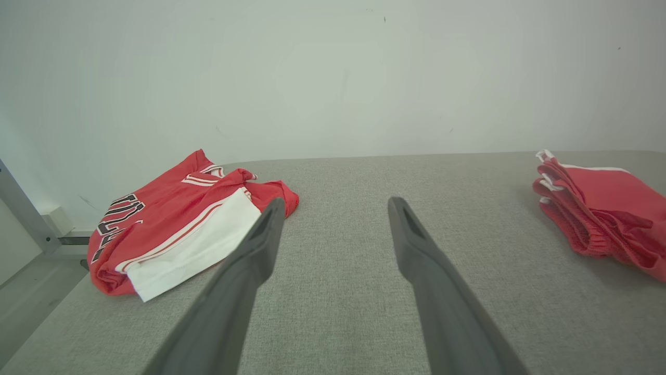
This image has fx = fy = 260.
### Given point 295,346 and point 456,143, return the one farther from the camera.
[1] point 456,143
[2] point 295,346
1

### How far does point 521,61 lie from the point of view of this shot?
[1] 0.129 metres
[2] 0.561 metres
[3] 0.269 metres
2

### What's the distance to point 166,123 from the camera position?
[1] 1.018 metres
[2] 0.613 metres
[3] 0.223 metres
[4] 0.369 metres
2

### Say how far point 604,237 is from point 456,143.
[1] 0.266 metres
[2] 0.151 metres
[3] 0.467 metres
3

### Check whether the distance from the camera to point 604,237 exceeds 0.1 metres.
[1] No
[2] Yes
2

### What's the z-distance of point 526,264 from the camera?
[1] 0.238 metres
[2] 0.155 metres
1

### From the camera, how far is point 381,285?
[1] 1.020 metres
[2] 0.482 metres
[3] 0.108 metres
[4] 0.228 metres
4

